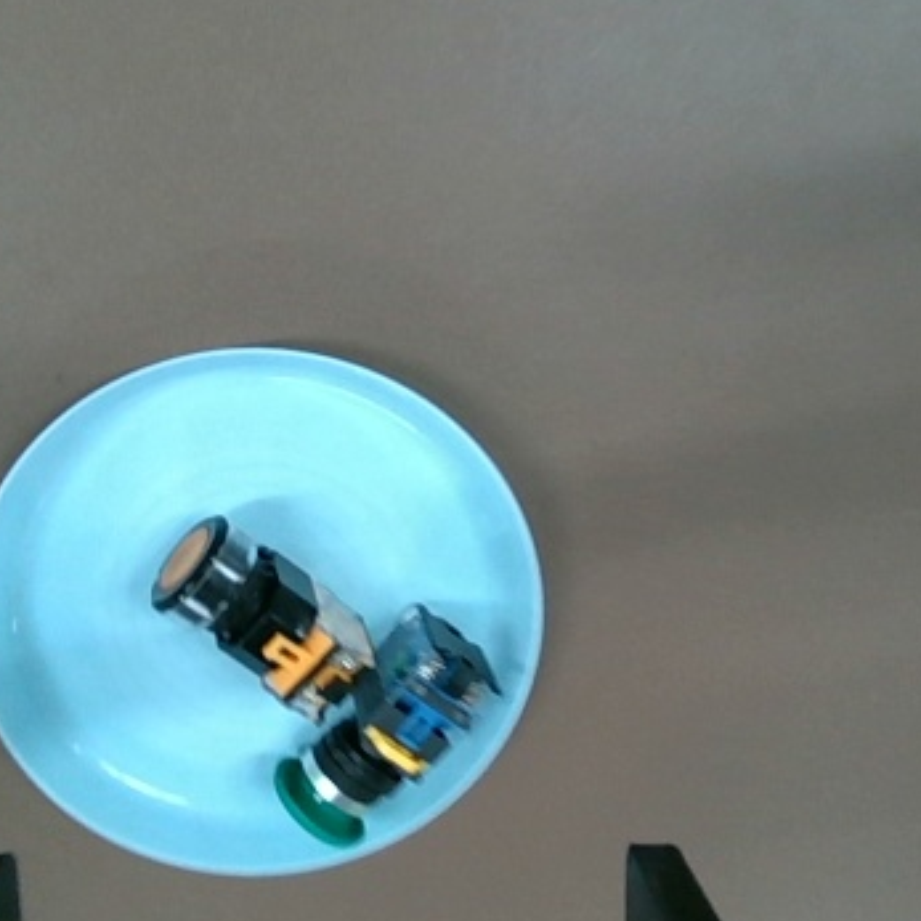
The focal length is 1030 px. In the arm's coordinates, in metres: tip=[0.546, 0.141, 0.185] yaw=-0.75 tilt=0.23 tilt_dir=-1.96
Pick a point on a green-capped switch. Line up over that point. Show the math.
Green-capped switch: pixel (380, 752)
Going straight down, the gripper lands at: (315, 506)
Offset right in the picture: about 0.017 m
Offset up in the picture: about -0.070 m
Picture right, in the arm's axes = (cos(yaw), sin(yaw)) = (cos(-0.75), sin(-0.75)) = (0.732, -0.682)
Picture up, in the arm's axes = (-sin(yaw), cos(yaw)) = (0.682, 0.732)
Move = offset right * picture right + offset up * picture up = 0.017 * (0.732, -0.682) + (-0.070) * (0.682, 0.732) = (-0.035, -0.063) m
Target = tip + move = (0.546, 0.141) + (-0.035, -0.063) = (0.511, 0.078) m
Distance to move = sqrt((-0.035)^2 + (-0.063)^2) = 0.072 m
Lined up already (within 0.02 m)? 0.072 >= 0.02, so no
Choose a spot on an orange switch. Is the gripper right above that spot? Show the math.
Orange switch: pixel (232, 595)
Going straight down, the gripper lands at: (315, 506)
Offset right in the picture: about -0.026 m
Offset up in the picture: about -0.013 m
Picture right, in the arm's axes = (cos(yaw), sin(yaw)) = (cos(-0.75), sin(-0.75)) = (0.732, -0.682)
Picture up, in the arm's axes = (-sin(yaw), cos(yaw)) = (0.682, 0.732)
Move = offset right * picture right + offset up * picture up = -0.026 * (0.732, -0.682) + (-0.013) * (0.682, 0.732) = (-0.028, 0.008) m
Target = tip + move = (0.546, 0.141) + (-0.028, 0.008) = (0.518, 0.149) m
Distance to move = sqrt((-0.028)^2 + 0.008^2) = 0.029 m
Lined up (within 0.02 m)? 0.029 >= 0.02, so no
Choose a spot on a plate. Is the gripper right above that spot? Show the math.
Plate: pixel (80, 633)
Going straight down, the gripper lands at: (315, 506)
Offset right in the picture: about -0.081 m
Offset up in the picture: about -0.042 m
Picture right, in the arm's axes = (cos(yaw), sin(yaw)) = (cos(-0.75), sin(-0.75)) = (0.732, -0.682)
Picture up, in the arm's axes = (-sin(yaw), cos(yaw)) = (0.682, 0.732)
Move = offset right * picture right + offset up * picture up = -0.081 * (0.732, -0.682) + (-0.042) * (0.682, 0.732) = (-0.088, 0.024) m
Target = tip + move = (0.546, 0.141) + (-0.088, 0.024) = (0.458, 0.165) m
Distance to move = sqrt((-0.088)^2 + 0.024^2) = 0.091 m
Lined up (within 0.02 m)? 0.091 >= 0.02, so no
